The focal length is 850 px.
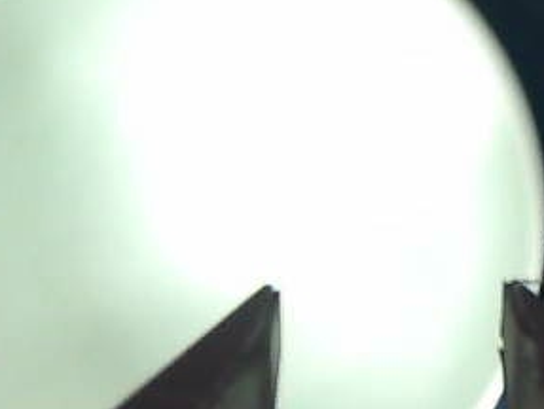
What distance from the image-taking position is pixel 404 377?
0.618ft

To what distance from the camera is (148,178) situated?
0.724 feet

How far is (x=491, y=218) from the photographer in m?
0.17

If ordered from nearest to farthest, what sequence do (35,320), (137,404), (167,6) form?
(137,404) < (167,6) < (35,320)

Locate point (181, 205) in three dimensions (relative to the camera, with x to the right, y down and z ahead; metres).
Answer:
(-0.023, 0.000, 0.224)

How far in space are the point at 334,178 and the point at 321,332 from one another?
0.04 metres

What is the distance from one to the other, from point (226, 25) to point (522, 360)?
11.0 centimetres

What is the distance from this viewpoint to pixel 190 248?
0.739ft

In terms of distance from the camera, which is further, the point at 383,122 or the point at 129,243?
the point at 129,243

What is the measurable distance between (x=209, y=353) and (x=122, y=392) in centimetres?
11.0

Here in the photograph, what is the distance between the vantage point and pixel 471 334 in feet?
0.56

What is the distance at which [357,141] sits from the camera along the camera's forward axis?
203 mm

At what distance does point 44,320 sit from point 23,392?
0.057 ft

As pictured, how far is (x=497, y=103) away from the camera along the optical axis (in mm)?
153

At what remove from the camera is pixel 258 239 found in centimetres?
22.3

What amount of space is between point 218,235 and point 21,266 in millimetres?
46

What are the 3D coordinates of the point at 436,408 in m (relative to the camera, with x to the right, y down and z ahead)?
(0.032, 0.040, 0.170)

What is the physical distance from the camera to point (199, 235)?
0.738 ft

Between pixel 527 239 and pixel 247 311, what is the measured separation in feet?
0.20

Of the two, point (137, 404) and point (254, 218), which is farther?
point (254, 218)

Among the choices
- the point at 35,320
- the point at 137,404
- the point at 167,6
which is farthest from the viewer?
the point at 35,320

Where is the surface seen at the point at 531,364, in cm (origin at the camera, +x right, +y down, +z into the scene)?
(3.1, 1.9, 10.2)

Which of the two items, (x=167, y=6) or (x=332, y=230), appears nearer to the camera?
(x=167, y=6)
